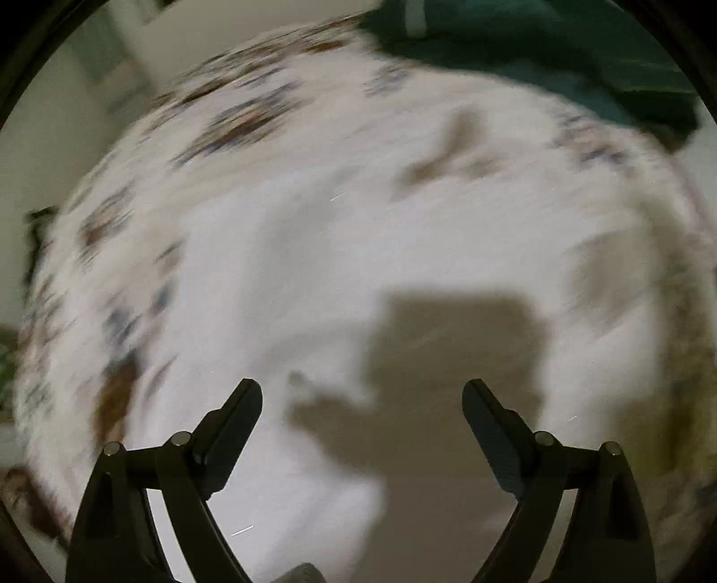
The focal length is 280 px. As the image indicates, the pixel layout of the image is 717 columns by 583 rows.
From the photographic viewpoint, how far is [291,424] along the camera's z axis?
0.179 metres

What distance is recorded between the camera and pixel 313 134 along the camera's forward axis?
0.303 metres

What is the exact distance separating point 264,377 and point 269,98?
46.3 cm

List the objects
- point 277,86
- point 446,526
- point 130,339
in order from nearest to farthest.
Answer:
point 446,526, point 130,339, point 277,86

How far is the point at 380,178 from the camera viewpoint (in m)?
0.260

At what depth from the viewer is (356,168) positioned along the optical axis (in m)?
0.270

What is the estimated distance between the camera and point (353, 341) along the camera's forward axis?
204 mm

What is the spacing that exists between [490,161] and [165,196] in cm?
43.3

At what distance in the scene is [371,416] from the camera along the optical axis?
17.9 cm

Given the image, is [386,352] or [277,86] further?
[277,86]

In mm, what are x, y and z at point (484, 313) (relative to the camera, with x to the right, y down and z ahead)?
(94, 9, 196)

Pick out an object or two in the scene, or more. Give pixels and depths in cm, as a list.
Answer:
- floral bedspread (233, 121): 35.9 cm
- white cloth (314, 269): 23.1 cm

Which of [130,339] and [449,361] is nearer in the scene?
[449,361]

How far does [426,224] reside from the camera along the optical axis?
0.230m

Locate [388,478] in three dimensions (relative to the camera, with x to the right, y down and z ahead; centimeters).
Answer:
(1.9, 12.1, 16.0)

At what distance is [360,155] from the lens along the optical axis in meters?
0.278

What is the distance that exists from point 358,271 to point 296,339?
7.4 centimetres

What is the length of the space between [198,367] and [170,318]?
6.9cm
